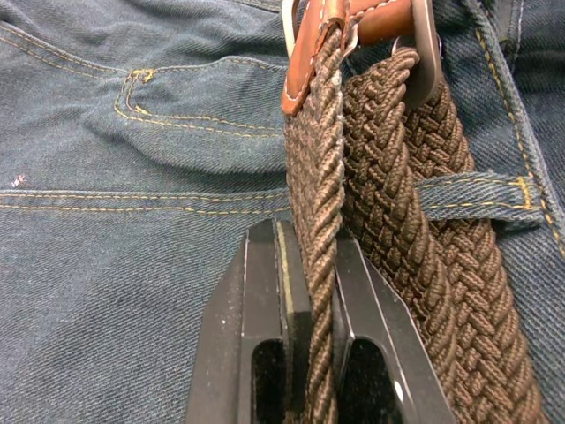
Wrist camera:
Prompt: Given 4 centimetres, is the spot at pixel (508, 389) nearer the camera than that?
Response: nope

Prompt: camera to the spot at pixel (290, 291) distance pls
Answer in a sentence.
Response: The z-distance from the camera to the spot at pixel (290, 291) is 6.2 centimetres.

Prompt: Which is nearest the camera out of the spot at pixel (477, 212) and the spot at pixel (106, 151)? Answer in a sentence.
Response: In the depth comparison of the spot at pixel (477, 212) and the spot at pixel (106, 151), the closer one is the spot at pixel (477, 212).

